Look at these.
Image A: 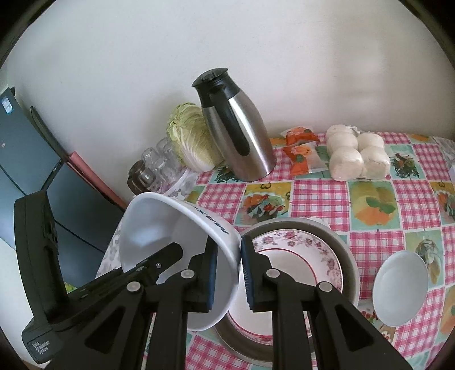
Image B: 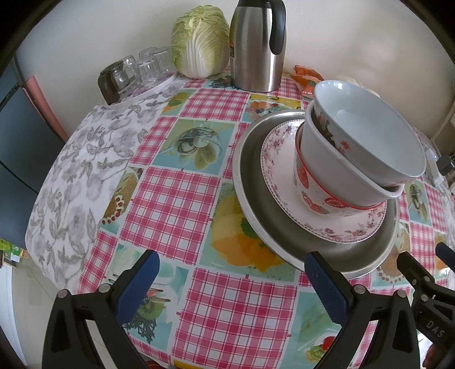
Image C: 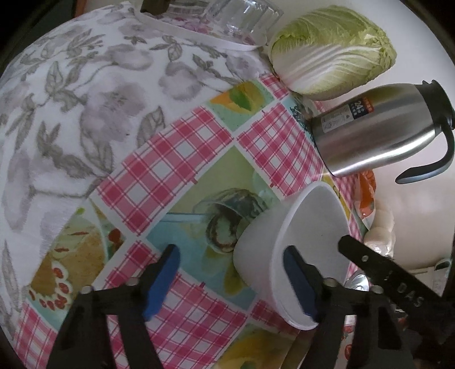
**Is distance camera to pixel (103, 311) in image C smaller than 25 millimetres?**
No.

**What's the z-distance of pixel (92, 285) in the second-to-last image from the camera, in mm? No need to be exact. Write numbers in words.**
One hundred seventy-five millimetres.

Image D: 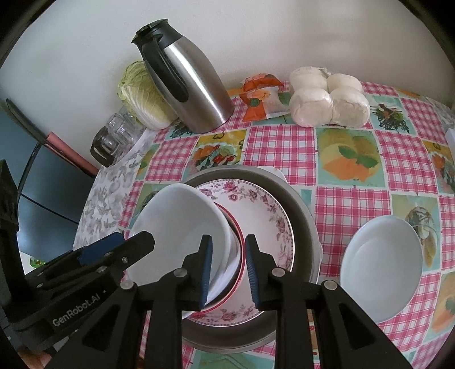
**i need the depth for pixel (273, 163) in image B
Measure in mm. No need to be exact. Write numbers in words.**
Two hundred seven millimetres.

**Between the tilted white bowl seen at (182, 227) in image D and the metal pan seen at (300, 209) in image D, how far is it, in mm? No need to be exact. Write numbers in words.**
One hundred twenty-four millimetres.

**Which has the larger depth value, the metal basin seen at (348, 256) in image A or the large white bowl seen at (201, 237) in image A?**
The metal basin.

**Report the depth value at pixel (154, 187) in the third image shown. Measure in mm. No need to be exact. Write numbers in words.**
One hundred twenty-two millimetres.

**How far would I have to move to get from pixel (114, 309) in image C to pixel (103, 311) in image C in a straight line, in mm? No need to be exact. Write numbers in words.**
Nine millimetres.

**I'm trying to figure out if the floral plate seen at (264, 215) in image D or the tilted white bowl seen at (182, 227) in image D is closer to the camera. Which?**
The tilted white bowl.

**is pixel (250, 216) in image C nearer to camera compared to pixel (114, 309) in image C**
No.

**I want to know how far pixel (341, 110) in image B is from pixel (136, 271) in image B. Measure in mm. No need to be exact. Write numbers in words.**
Two hundred five millimetres.

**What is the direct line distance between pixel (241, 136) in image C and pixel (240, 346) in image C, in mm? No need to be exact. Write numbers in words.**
Two hundred twenty-one millimetres.

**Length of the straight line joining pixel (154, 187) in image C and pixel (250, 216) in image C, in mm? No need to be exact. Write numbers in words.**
Eighty-nine millimetres.

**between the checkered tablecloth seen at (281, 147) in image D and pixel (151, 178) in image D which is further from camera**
Pixel (151, 178) in image D.

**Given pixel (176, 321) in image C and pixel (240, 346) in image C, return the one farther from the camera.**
Pixel (240, 346) in image C.

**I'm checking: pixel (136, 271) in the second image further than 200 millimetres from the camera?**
No.

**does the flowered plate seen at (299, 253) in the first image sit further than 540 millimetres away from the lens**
No.

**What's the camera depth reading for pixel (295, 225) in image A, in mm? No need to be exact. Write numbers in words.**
Two hundred sixty-four millimetres.

